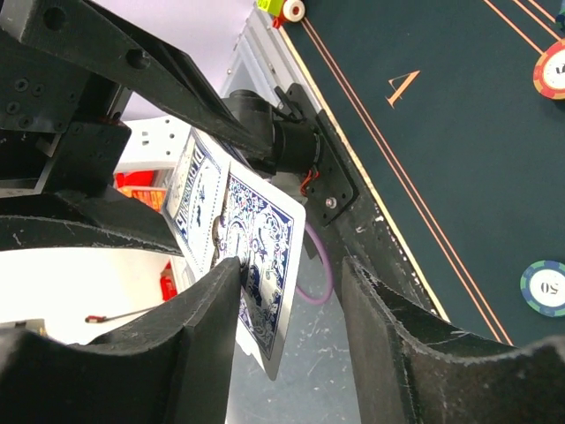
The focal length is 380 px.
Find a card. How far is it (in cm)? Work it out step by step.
Position in the image: (192, 202)
Edges: (184, 255), (205, 133)
Size in pixels = √((205 − 184)² + (255 − 133)²) = 124 px
Physical size ≈ 6.3 cm
Depth = focal length × physical size ÷ size in pixels = 380 × 6.3 ÷ 124 = 19.3 cm
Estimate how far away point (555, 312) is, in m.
0.273
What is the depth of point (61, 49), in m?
0.137
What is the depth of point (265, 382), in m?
0.587
